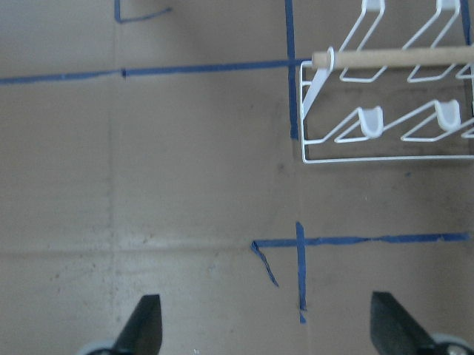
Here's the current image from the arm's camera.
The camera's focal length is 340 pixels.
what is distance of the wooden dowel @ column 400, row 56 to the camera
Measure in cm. Roughly 28.8 cm from the viewpoint.
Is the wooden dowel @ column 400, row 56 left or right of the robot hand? Looks like right.
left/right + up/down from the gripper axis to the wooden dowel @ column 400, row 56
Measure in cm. It's 12.3 cm right and 14.4 cm up.
